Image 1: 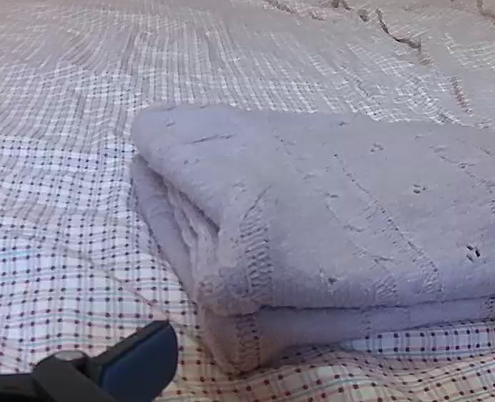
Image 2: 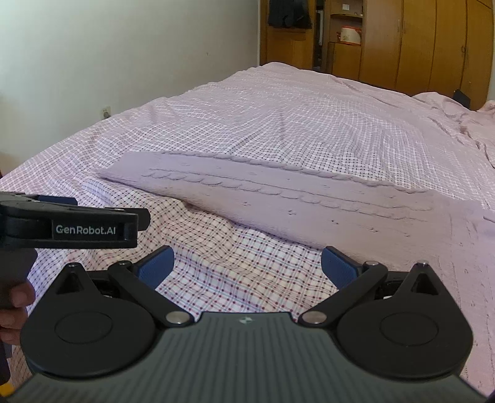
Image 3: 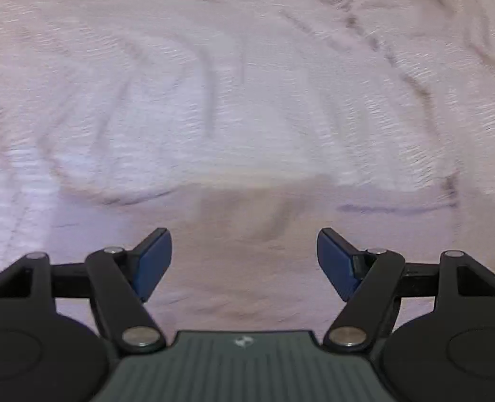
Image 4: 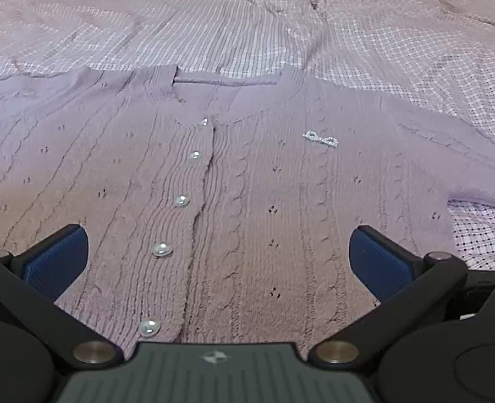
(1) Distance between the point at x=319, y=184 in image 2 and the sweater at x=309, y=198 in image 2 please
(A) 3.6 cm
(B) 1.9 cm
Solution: (A)
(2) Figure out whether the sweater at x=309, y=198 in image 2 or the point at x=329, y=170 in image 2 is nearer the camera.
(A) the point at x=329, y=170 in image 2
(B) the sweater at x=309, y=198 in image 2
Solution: (B)
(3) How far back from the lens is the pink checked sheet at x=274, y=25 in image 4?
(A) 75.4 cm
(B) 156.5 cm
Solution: (A)
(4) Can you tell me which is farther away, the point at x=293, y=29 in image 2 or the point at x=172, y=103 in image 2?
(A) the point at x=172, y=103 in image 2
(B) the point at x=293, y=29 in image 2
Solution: (B)
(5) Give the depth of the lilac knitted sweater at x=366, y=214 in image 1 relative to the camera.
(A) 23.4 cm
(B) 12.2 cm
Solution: (A)
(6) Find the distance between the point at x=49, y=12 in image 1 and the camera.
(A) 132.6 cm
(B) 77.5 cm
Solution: (B)
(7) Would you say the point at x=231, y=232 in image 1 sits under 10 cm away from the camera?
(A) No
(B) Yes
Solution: (A)
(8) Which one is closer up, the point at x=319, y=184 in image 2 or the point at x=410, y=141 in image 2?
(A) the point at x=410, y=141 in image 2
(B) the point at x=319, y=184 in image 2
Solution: (B)
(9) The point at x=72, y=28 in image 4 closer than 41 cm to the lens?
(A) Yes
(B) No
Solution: (B)
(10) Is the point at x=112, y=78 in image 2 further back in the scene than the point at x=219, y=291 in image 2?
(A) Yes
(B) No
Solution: (A)
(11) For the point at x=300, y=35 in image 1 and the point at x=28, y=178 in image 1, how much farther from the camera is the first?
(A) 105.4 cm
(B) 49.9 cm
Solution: (B)
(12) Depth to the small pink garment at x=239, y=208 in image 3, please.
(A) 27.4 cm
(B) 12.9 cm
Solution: (A)
